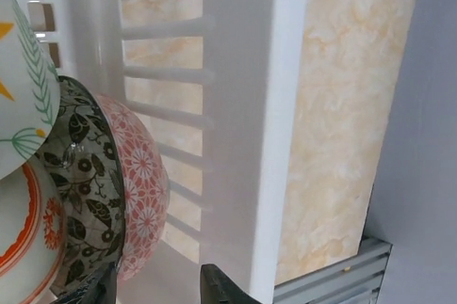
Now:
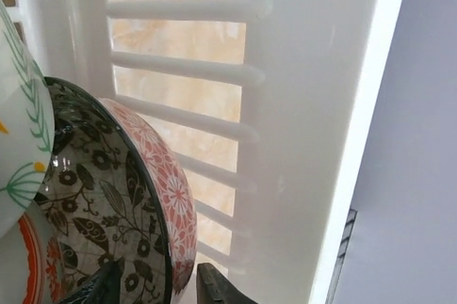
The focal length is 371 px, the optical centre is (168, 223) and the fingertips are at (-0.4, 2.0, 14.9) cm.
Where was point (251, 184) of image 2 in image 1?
[210, 164]
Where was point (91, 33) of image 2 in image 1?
[111, 53]
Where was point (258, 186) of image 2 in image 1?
[215, 167]
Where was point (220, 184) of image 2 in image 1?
[192, 167]
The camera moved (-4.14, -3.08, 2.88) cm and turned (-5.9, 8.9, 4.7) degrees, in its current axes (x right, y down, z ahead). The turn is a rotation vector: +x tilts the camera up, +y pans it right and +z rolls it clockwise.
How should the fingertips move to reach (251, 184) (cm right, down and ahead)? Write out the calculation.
In image 1: (210, 164)
Lens distortion: small
Without the rotation = (210, 164) rotated by (5.9, -8.9, -4.7) degrees = (146, 123)
Shift in x = 146 - 251 = -105 px
Pixels from centre = 146 - 168 = -22 px
Depth = (focal length · move right - pixels from centre · move ahead) / shift = (371 · (-4.14) - (-22) · 2.88) / (-105) = (-1535.94 - (-63.36)) / (-105) = -1472.58 / (-105) = 14.0 cm
Right of the camera = (x - centre x) · depth / focal length = (251 - 168) · 14.0 / 371 = 3.1 cm
Down from the camera = (y - centre y) · depth / focal length = (184 - 223) · 14.0 / 371 = -1.5 cm
From the fingertips = (right, down, depth) - fingertips = (3.1, -1.5, 14.0) - (-0.4, 2.0, 14.9) = (3.5, -3.5, -0.9) cm
If I closed now, would that point be between the fingertips? no
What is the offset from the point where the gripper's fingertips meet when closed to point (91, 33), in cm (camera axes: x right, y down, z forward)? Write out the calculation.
In image 1: (111, 53)
Lens distortion: small
Without the rotation = (111, 53) rotated by (5.9, -8.9, -4.7) degrees = (28, 4)
Shift in x = 28 - 91 = -63 px
Pixels from centre = 28 - 168 = -140 px
Depth = (focal length · move right - pixels from centre · move ahead) / shift = (371 · (-4.14) - (-140) · 2.88) / (-63) = (-1535.94 - (-403.2)) / (-63) = -1132.74 / (-63) = 18.0 cm
Right of the camera = (x - centre x) · depth / focal length = (91 - 168) · 18.0 / 371 = -3.7 cm
Down from the camera = (y - centre y) · depth / focal length = (33 - 223) · 18.0 / 371 = -9.2 cm
From the fingertips = (right, down, depth) - fingertips = (-3.7, -9.2, 18.0) - (-0.4, 2.0, 14.9) = (-3.3, -11.2, 3.1) cm
If I closed now, would that point be between the fingertips? no
